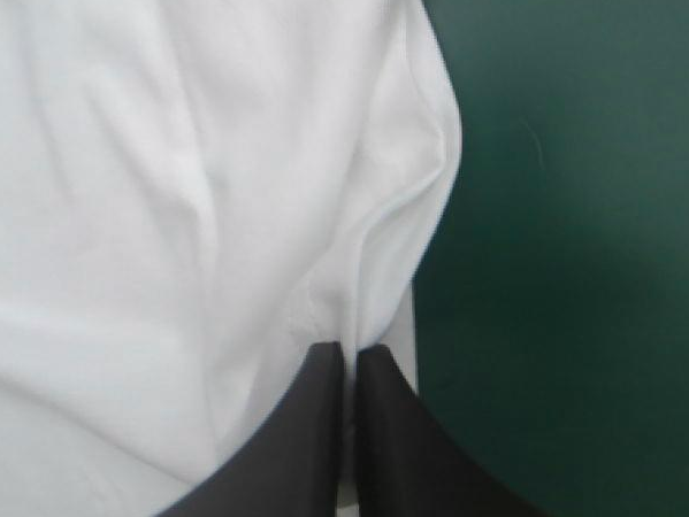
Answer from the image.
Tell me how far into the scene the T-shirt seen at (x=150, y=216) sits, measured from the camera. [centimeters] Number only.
17.6
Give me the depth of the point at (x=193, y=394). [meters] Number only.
0.182
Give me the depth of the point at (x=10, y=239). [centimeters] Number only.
19.3
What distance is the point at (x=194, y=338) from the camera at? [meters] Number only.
0.180
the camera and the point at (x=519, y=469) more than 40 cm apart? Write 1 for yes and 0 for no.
0
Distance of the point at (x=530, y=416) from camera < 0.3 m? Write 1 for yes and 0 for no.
1
